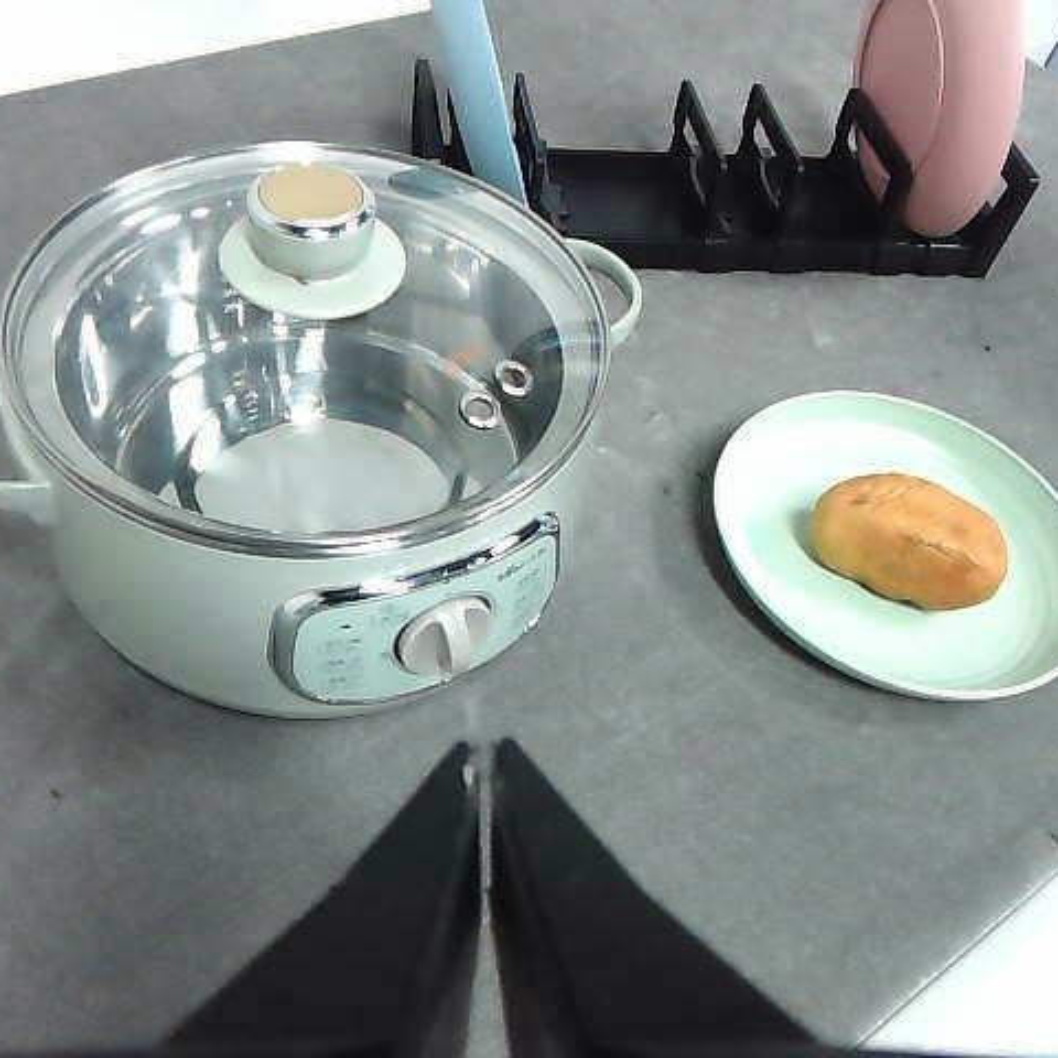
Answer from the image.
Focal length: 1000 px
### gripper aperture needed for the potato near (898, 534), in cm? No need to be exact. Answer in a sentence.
Edge to edge, the potato near (898, 534) spans 6 cm.

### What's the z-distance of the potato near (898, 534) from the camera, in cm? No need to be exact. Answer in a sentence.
The potato near (898, 534) is at a depth of 50 cm.

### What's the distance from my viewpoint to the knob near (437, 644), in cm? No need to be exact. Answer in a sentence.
From where the picture was taken, the knob near (437, 644) is about 38 cm away.

